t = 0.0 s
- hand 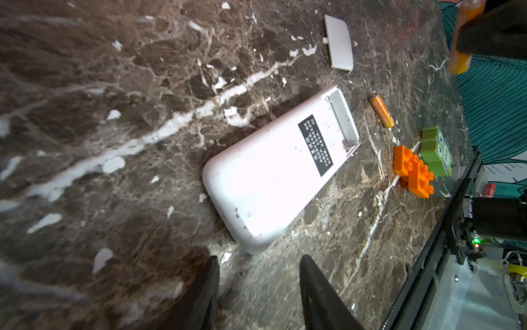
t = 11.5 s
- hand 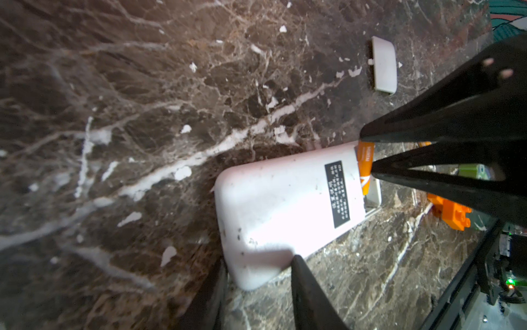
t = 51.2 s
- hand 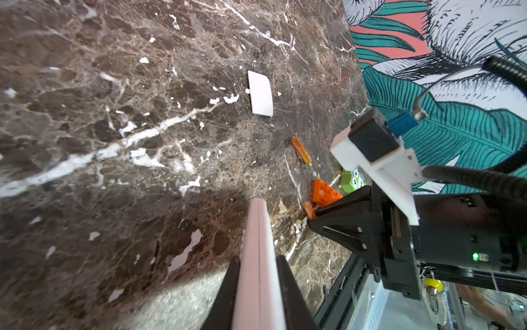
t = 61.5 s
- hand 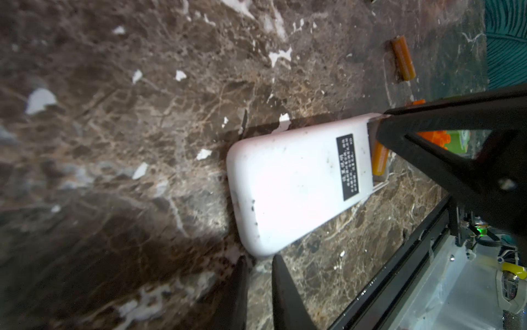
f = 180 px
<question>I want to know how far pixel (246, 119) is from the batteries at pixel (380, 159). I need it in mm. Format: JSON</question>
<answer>{"estimate_mm": 102}</answer>
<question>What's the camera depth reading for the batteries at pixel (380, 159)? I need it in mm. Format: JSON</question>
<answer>{"estimate_mm": 133}</answer>
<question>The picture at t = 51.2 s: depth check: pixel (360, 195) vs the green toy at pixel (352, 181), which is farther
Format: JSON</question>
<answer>{"estimate": "green toy at pixel (352, 181)"}</answer>
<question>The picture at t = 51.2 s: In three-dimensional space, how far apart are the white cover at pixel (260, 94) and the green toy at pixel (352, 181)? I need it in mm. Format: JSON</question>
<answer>{"estimate_mm": 220}</answer>
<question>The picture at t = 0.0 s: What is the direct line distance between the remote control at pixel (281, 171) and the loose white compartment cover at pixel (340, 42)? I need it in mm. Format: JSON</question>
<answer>{"estimate_mm": 150}</answer>
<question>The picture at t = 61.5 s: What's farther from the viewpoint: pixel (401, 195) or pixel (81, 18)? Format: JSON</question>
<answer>{"estimate": "pixel (401, 195)"}</answer>
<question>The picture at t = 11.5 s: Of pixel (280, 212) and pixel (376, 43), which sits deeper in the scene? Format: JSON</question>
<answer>{"estimate": "pixel (376, 43)"}</answer>
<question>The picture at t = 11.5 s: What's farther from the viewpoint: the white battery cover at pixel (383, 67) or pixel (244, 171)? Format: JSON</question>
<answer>{"estimate": "white battery cover at pixel (383, 67)"}</answer>
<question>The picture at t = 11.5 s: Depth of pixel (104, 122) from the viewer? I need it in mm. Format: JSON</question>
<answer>{"estimate_mm": 78}</answer>
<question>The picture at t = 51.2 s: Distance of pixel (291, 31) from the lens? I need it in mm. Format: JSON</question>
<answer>{"estimate_mm": 309}</answer>
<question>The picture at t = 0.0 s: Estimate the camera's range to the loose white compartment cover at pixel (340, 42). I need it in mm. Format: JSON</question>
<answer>{"estimate_mm": 180}</answer>
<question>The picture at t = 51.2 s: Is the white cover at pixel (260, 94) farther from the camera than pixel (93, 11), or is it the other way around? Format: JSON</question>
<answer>{"estimate": "white cover at pixel (260, 94)"}</answer>
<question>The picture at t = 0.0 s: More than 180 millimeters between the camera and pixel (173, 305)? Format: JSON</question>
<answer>{"estimate": false}</answer>
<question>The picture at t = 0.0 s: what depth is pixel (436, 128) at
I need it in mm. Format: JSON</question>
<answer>{"estimate_mm": 277}</answer>
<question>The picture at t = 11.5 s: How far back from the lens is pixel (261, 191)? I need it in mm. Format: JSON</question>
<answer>{"estimate_mm": 89}</answer>
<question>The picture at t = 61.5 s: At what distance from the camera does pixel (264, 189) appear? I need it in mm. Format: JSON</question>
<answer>{"estimate_mm": 84}</answer>
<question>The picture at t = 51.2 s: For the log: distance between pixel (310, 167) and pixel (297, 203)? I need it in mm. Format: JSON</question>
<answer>{"estimate_mm": 61}</answer>
